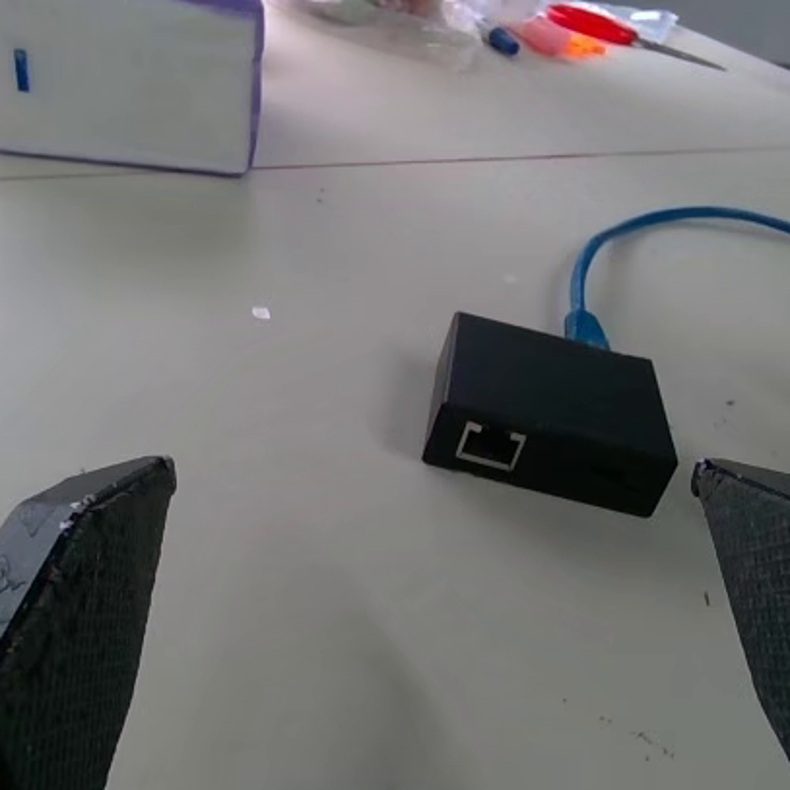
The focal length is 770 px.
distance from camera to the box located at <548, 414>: 17.7 cm
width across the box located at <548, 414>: 5.7 cm
